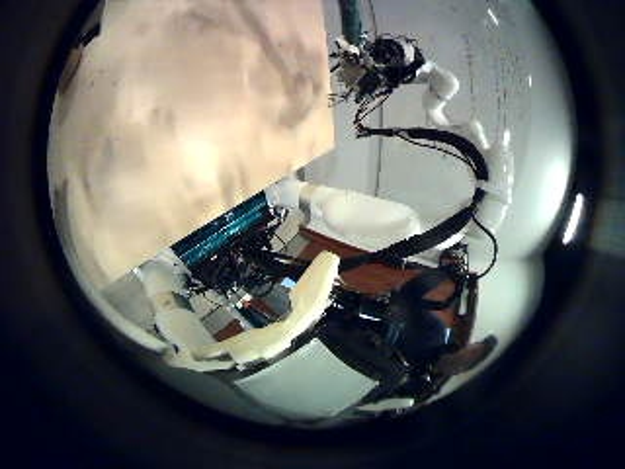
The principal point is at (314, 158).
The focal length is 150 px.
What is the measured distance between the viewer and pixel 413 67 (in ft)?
0.935

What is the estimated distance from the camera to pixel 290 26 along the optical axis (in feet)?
1.321

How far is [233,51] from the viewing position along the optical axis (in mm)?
278

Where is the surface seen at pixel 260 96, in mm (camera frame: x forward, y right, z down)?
(370, -146, -166)

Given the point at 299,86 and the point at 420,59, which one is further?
the point at 299,86

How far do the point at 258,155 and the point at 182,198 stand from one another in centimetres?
21.7

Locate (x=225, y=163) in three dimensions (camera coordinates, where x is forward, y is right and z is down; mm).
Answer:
(310, -206, 11)

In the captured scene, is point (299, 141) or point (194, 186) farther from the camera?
point (299, 141)

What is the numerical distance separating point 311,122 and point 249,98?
0.285 meters

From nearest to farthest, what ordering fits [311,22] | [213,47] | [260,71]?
[213,47], [260,71], [311,22]

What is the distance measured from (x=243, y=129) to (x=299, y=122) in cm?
22.7

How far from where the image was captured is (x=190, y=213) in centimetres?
24.1

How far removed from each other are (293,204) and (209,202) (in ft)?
0.762

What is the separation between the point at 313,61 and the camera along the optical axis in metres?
0.546

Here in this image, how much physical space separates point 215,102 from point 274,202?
0.341 meters

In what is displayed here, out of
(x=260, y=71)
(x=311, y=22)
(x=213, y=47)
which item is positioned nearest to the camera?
(x=213, y=47)

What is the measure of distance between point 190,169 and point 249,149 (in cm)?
15.2

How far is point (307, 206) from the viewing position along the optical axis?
0.394m

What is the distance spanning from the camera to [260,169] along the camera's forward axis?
40.1 cm

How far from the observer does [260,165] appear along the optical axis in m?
0.399

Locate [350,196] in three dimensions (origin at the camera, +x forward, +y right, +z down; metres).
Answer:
(0.339, 0.084, 0.090)

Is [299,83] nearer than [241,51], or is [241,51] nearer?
[241,51]

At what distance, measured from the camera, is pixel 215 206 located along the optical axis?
29.3cm
